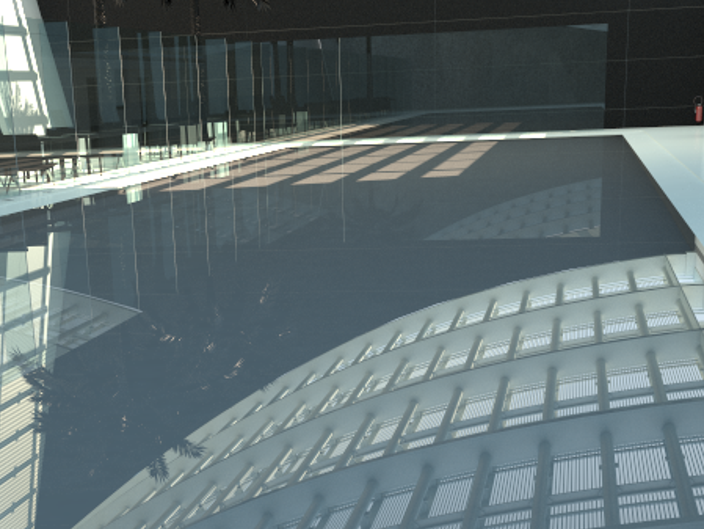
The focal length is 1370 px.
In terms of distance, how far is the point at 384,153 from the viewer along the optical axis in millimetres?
32308

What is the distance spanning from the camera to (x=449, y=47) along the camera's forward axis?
3896 centimetres

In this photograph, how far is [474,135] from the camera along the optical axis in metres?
39.1

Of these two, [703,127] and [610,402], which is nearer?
[610,402]

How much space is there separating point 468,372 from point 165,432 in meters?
1.84

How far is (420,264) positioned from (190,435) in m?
6.01

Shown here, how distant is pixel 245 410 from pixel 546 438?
1.51 meters

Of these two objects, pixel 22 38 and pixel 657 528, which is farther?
pixel 22 38

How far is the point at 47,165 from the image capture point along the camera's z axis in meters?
23.4

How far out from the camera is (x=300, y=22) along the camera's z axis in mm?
40791

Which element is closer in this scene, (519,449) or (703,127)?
(519,449)

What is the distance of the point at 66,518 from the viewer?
483 cm

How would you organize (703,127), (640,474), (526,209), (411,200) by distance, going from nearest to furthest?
1. (640,474)
2. (526,209)
3. (411,200)
4. (703,127)

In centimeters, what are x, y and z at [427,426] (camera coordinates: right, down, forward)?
(34, 71, 610)

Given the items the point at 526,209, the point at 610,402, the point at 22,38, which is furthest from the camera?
the point at 22,38

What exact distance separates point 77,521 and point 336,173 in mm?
20695

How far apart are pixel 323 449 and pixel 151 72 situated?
24431 millimetres

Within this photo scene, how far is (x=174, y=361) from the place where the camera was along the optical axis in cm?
783

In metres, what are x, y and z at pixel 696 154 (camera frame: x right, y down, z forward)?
(6.06, -1.82, 25.64)

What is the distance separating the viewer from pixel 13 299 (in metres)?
10.7

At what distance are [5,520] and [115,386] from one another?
236 cm

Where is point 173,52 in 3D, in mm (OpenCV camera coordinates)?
(-3882, -4444, 31038)

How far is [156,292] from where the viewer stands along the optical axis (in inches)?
422
